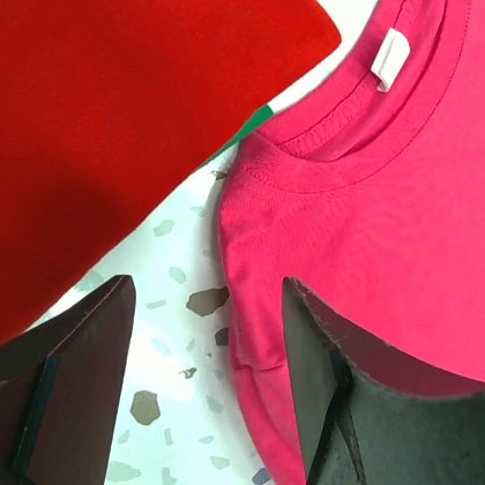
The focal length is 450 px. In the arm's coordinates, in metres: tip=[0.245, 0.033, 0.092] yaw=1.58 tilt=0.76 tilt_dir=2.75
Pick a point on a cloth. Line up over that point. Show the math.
Cloth: at (47, 77)
Going straight down, the gripper lands at: (153, 235)
Gap right in the picture ≈ -0.045 m
Gap up in the picture ≈ 0.070 m
Picture right, in the arm's axes = (cos(yaw), sin(yaw)) = (cos(1.58), sin(1.58)) = (-0.009, 1.000)
Picture up, in the arm's axes = (-sin(yaw), cos(yaw)) = (-1.000, -0.009)
Move = gap right × picture right + gap up × picture up = -0.045 × (-0.009, 1.000) + 0.070 × (-1.000, -0.009) = (-0.070, -0.046) m
New position = tip + move = (0.245, 0.033) + (-0.070, -0.046) = (0.175, -0.013) m
Distance to move = √((-0.070)² + (-0.046)²) = 0.084 m
Lined up to begin with (within 0.02 m)? 0.084 ≥ 0.02, so no
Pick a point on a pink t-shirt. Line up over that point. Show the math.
Pink t-shirt: at (427, 202)
Going straight down, the gripper lands at: (153, 235)
Gap right in the picture ≈ 0.177 m
Gap up in the picture ≈ 0.009 m
Picture right, in the arm's axes = (cos(yaw), sin(yaw)) = (cos(1.58), sin(1.58)) = (-0.009, 1.000)
Picture up, in the arm's axes = (-sin(yaw), cos(yaw)) = (-1.000, -0.009)
Move = gap right × picture right + gap up × picture up = 0.177 × (-0.009, 1.000) + 0.009 × (-1.000, -0.009) = (-0.011, 0.177) m
New position = tip + move = (0.245, 0.033) + (-0.011, 0.177) = (0.234, 0.210) m
Distance to move = √((-0.011)² + 0.177²) = 0.177 m
Lined up to begin with (within 0.02 m)? 0.177 ≥ 0.02, so no
